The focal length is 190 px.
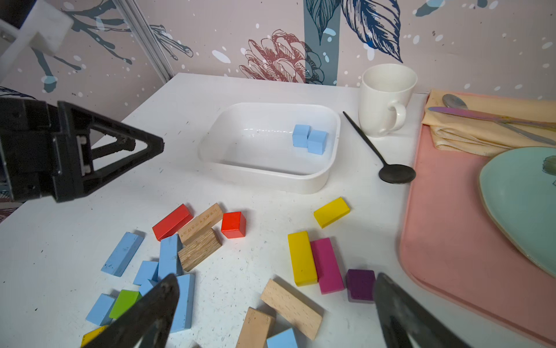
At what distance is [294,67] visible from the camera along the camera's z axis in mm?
549

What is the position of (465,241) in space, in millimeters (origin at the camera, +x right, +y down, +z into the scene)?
(247, 84, 254)

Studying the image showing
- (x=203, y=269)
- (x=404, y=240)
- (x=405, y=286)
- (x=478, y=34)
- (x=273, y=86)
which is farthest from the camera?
(x=273, y=86)

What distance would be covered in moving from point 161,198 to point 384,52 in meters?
0.564

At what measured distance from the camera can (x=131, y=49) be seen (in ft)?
2.107

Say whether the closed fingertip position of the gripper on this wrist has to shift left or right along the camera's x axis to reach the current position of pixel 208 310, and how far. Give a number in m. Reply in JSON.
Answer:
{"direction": "left", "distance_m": 0.092}

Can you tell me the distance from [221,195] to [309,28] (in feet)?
1.375

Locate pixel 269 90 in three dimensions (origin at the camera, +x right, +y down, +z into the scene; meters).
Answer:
(-0.019, -0.214, 0.548)

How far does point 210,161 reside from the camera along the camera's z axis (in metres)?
0.377

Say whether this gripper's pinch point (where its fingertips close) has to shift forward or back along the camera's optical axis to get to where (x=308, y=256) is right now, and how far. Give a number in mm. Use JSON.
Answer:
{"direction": "forward", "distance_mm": 156}

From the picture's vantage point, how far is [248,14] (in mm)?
503

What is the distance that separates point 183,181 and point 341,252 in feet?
1.064

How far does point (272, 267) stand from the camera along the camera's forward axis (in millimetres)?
278

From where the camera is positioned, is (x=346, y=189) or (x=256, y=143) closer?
(x=346, y=189)

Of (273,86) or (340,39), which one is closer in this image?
(340,39)

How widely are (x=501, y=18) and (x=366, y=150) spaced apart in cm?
30.7

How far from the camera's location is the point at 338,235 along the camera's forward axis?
0.288m

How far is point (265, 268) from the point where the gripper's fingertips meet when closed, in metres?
0.200

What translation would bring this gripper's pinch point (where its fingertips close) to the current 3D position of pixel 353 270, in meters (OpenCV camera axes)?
(0.091, 0.059, 0.138)

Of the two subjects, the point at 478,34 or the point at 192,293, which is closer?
the point at 192,293

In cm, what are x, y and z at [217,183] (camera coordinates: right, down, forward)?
(-11.6, 2.1, 38.6)

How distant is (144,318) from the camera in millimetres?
71

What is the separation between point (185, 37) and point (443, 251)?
0.797 meters

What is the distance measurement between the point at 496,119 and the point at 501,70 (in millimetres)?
115

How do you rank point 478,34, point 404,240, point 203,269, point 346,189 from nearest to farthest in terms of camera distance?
1. point 404,240
2. point 203,269
3. point 346,189
4. point 478,34

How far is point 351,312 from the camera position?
0.767 ft

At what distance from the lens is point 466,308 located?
0.215 m
